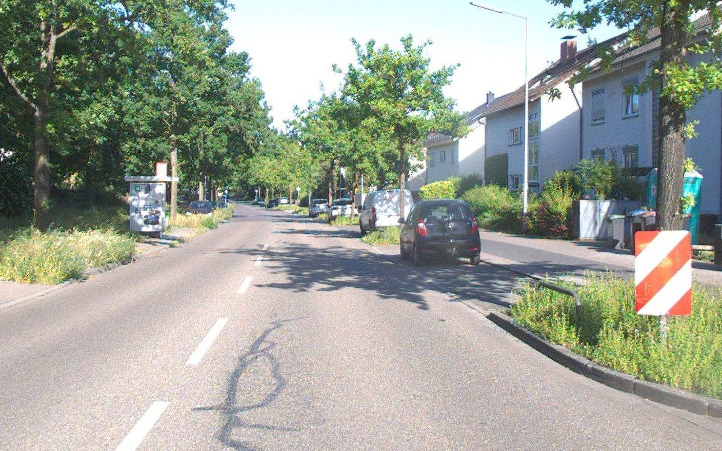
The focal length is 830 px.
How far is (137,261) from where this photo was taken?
71.3 ft

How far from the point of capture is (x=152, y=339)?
9.14 meters

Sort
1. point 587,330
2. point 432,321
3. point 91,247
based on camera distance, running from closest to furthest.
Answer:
point 587,330
point 432,321
point 91,247

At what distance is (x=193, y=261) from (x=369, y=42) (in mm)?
12734

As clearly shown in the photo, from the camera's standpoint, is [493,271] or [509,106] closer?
[493,271]

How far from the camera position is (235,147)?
7081 centimetres

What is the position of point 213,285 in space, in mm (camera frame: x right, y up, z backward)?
(-2679, -1033, -14984)

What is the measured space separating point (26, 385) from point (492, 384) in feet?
12.8

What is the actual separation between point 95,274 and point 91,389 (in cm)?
1170

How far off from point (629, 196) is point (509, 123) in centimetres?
2511

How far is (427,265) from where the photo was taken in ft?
65.3

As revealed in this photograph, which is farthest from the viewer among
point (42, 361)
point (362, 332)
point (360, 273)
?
point (360, 273)

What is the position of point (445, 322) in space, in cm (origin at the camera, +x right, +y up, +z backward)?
(108, -118, -1068)

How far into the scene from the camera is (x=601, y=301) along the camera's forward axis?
8957mm

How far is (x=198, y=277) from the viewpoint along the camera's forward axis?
54.7ft

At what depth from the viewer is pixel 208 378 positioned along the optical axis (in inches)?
281

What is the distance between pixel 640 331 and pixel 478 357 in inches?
62.3

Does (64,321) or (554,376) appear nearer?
(554,376)

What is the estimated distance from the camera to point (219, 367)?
763 centimetres

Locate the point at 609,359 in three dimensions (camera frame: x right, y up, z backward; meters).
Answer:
(2.26, -1.16, -7.66)

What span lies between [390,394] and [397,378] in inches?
21.8

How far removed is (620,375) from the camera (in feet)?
24.2

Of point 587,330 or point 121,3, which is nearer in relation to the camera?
point 587,330
